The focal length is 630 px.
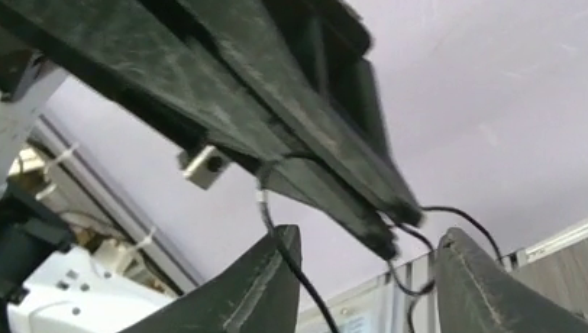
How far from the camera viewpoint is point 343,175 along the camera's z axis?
0.141 m

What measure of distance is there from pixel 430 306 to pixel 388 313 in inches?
2.13

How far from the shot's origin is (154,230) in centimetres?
77.1

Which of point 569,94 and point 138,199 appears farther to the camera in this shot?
point 138,199

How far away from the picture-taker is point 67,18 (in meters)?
0.159

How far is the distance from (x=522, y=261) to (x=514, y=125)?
0.474ft

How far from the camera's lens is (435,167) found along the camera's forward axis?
677 millimetres

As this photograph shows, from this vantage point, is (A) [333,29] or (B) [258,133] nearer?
(B) [258,133]

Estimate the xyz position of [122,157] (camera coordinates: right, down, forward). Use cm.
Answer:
(-18.9, -1.1, 73.6)

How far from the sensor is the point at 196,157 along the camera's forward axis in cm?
21.5

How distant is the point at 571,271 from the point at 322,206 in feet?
1.611

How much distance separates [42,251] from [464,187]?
0.431m

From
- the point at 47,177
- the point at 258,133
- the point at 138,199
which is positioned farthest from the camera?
the point at 138,199

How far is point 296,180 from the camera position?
14.7cm

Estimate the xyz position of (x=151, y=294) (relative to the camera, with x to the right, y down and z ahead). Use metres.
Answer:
(-0.095, 0.087, 0.444)

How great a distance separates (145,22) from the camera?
158 millimetres

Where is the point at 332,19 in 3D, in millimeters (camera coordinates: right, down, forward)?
(12, -46, 195)

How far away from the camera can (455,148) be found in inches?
26.07

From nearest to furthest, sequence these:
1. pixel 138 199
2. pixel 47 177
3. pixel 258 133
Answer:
pixel 258 133, pixel 47 177, pixel 138 199

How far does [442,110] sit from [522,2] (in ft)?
0.445

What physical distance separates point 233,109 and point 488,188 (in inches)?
22.69

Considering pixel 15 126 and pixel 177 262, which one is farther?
pixel 177 262

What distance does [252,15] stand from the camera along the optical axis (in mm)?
152
